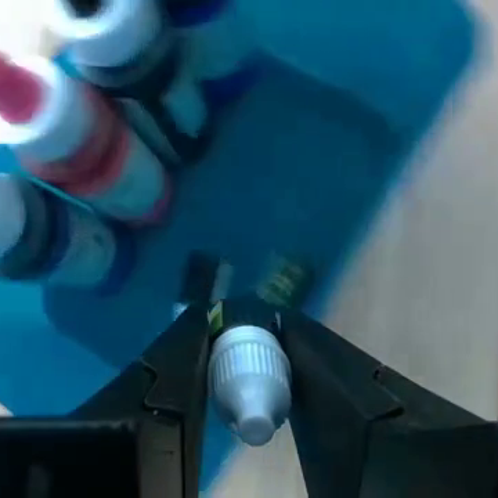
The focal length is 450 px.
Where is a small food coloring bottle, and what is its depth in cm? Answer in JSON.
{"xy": [249, 379], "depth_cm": 7.9}
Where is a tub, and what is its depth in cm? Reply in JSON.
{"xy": [347, 165], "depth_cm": 20.8}
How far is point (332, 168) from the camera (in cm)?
21.0
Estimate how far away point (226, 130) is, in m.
0.220
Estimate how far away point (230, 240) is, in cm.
21.4
